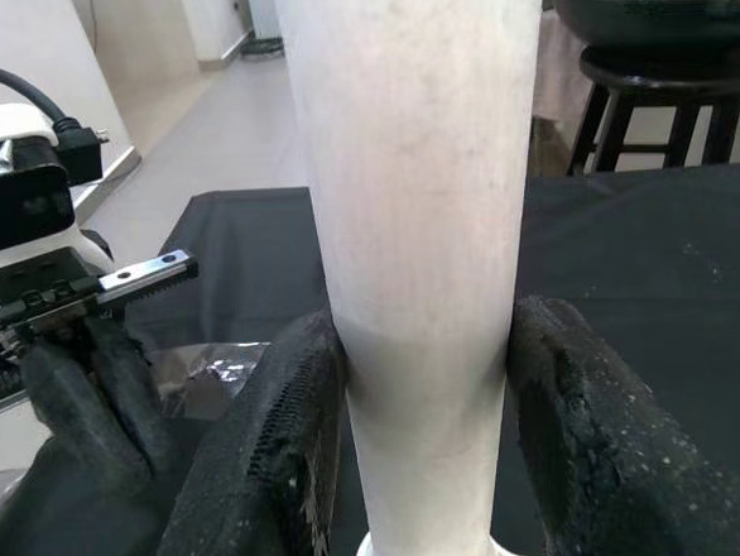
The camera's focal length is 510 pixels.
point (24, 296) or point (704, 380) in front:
point (24, 296)
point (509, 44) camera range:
6.2 cm
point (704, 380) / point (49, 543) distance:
38.2 cm
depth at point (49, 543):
27.3 cm
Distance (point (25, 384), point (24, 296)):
3.6 cm
